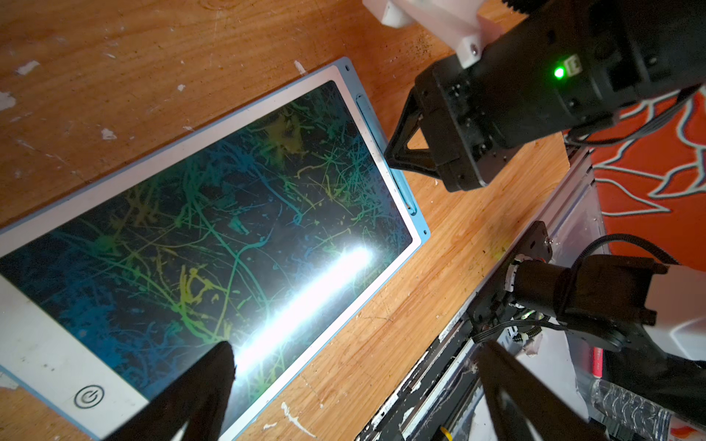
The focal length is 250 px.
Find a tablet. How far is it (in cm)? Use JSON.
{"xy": [241, 239], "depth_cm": 18.6}
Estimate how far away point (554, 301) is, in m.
0.298
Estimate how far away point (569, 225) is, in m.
0.444
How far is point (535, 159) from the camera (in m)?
0.382
